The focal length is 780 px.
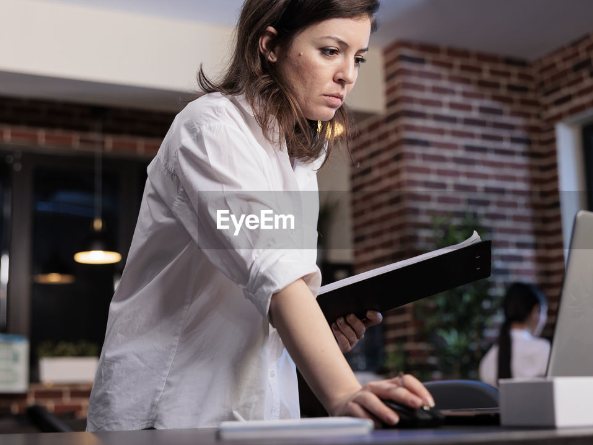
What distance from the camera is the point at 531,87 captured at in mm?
5804

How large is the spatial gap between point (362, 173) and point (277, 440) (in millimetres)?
5110

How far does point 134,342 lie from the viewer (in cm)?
121

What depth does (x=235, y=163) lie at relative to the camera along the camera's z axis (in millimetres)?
1099

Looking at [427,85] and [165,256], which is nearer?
[165,256]

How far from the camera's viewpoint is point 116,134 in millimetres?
6106

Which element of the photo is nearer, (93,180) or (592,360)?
(592,360)

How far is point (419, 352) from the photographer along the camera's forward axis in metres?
5.01

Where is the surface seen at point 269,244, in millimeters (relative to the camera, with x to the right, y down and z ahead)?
(-36, 29, 1028)

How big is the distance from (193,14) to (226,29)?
0.75ft

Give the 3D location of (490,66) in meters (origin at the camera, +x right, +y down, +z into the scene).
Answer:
(1.42, -1.14, 5.67)

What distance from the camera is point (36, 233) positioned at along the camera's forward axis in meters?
5.76

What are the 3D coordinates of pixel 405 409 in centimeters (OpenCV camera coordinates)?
(12, 20, 84)

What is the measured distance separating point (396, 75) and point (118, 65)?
6.14 feet

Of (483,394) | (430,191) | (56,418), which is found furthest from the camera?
(430,191)

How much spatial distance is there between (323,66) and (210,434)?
0.71m

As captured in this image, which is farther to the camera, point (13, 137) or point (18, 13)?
point (13, 137)

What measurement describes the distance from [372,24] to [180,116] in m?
0.42

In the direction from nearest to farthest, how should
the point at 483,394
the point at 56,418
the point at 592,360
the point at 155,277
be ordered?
the point at 592,360 < the point at 155,277 < the point at 483,394 < the point at 56,418

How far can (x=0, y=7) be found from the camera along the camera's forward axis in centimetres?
470

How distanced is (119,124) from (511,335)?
343cm

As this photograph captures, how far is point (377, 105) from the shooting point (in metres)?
5.46

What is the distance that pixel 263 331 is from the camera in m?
1.21
